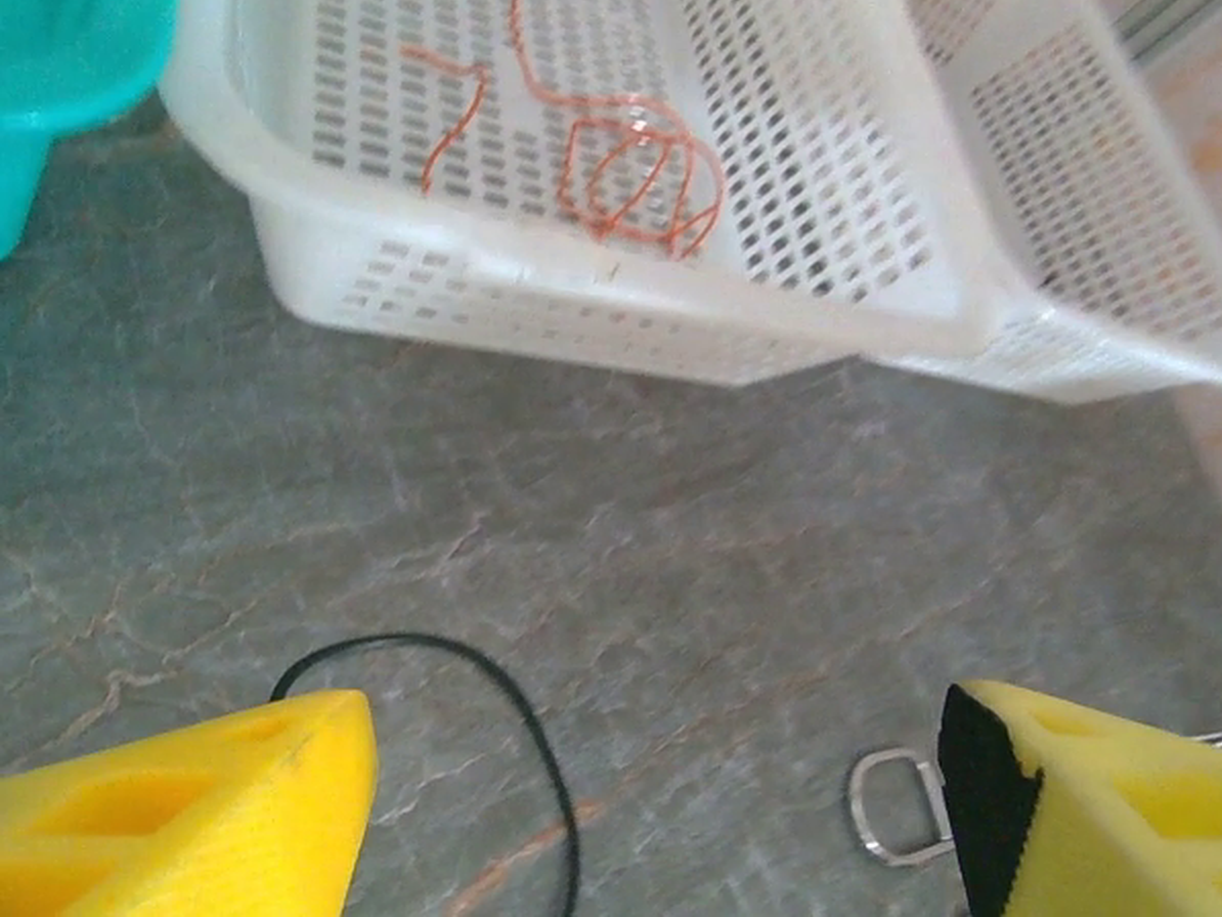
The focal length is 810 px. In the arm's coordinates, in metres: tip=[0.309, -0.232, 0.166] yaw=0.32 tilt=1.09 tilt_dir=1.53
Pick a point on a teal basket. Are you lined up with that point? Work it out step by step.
Teal basket: pixel (89, 1)
Spot straight below the gripper: (330, 820)
Gap right in the picture ≈ -0.094 m
Gap up in the picture ≈ 0.126 m
Picture right, in the arm's axes = (cos(yaw), sin(yaw)) = (cos(0.32), sin(0.32)) = (0.949, 0.315)
Picture up, in the arm's axes = (-sin(yaw), cos(yaw)) = (-0.315, 0.949)
Move = gap right × picture right + gap up × picture up = -0.094 × (0.949, 0.315) + 0.126 × (-0.315, 0.949) = (-0.129, 0.090) m
New position = tip + move = (0.309, -0.232) + (-0.129, 0.090) = (0.180, -0.142) m
Distance to move = √((-0.129)² + 0.090²) = 0.157 m
Lined up (within 0.02 m)? 0.157 ≥ 0.02, so no
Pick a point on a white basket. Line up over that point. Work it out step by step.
White basket: pixel (870, 242)
Spot straight below the gripper: (330, 820)
Gap right in the picture ≈ 0.154 m
Gap up in the picture ≈ 0.212 m
Picture right, in the arm's axes = (cos(yaw), sin(yaw)) = (cos(0.32), sin(0.32)) = (0.949, 0.315)
Picture up, in the arm's axes = (-sin(yaw), cos(yaw)) = (-0.315, 0.949)
Move = gap right × picture right + gap up × picture up = 0.154 × (0.949, 0.315) + 0.212 × (-0.315, 0.949) = (0.079, 0.250) m
New position = tip + move = (0.309, -0.232) + (0.079, 0.250) = (0.388, 0.018) m
Distance to move = √(0.079² + 0.250²) = 0.262 m
Already lined up (within 0.02 m)? 0.262 ≥ 0.02, so no
